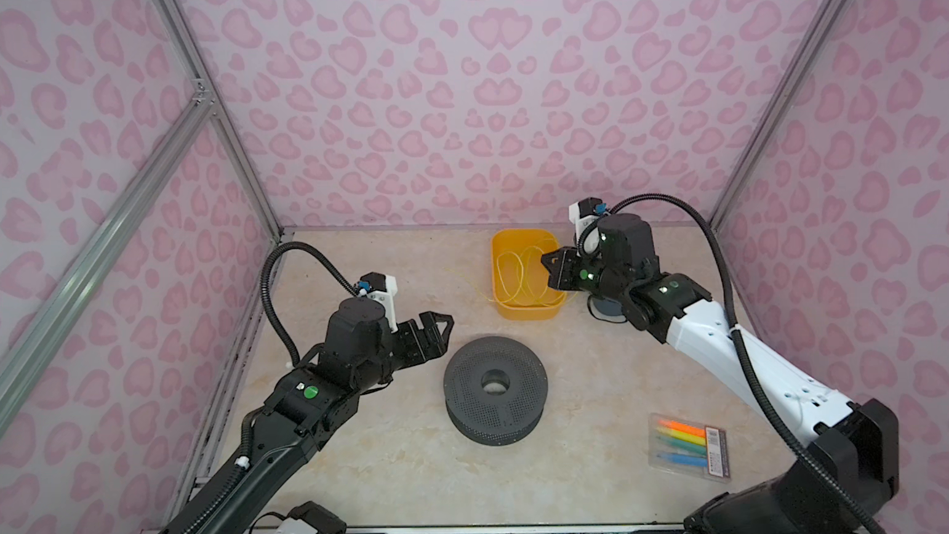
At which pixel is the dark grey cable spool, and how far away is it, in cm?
(495, 395), 86.2 cm
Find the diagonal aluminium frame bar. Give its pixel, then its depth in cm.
(5, 371), 53.7 cm
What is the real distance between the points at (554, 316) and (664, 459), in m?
0.35
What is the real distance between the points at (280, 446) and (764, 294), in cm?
108.5
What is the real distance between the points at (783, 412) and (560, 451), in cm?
47.6
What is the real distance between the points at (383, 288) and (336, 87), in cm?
52.4
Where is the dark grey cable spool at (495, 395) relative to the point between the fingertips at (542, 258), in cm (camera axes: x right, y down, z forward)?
-8.0, 25.6, 5.5
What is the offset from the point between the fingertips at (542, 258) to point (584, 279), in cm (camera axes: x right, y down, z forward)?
4.5, 3.3, -11.8
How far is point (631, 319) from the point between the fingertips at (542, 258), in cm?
23.9
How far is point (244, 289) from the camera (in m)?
1.13
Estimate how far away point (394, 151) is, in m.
1.09
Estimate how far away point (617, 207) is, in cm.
69.8
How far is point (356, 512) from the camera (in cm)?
79.7
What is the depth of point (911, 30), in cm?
71.9
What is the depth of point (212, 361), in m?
1.00
